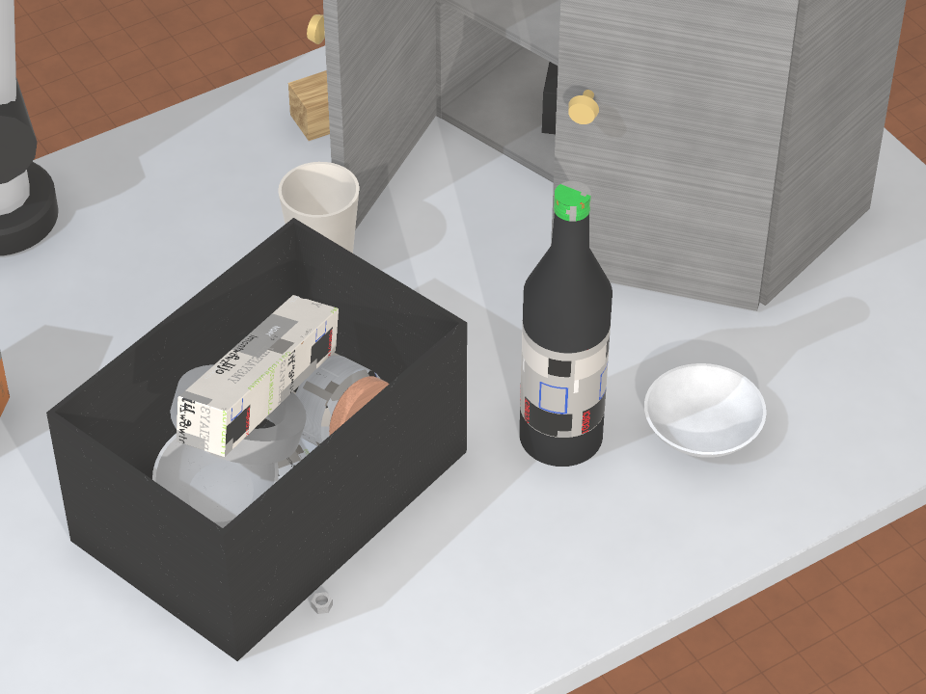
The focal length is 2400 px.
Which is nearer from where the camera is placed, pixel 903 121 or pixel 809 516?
pixel 809 516

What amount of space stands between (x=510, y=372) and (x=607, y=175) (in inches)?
7.99

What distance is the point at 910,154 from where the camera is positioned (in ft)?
8.001

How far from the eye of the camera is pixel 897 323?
227.8 centimetres

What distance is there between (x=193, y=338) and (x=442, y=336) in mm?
217

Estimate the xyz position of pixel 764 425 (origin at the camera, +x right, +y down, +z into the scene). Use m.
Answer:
(0.275, 0.072, 2.190)

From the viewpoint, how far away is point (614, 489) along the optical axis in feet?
7.015

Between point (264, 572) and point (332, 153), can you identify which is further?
point (332, 153)

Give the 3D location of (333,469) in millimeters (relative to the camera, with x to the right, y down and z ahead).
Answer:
(-107, 101, 1980)

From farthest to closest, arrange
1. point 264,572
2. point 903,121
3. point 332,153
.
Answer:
point 903,121 → point 332,153 → point 264,572

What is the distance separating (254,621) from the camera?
6.557 ft

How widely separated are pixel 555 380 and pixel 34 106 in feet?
6.153

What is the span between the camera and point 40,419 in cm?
219.3

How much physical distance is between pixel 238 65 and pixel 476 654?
6.451 feet

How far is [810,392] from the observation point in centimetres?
221.7

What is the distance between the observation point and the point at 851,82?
2186 mm

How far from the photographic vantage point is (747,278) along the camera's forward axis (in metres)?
2.256
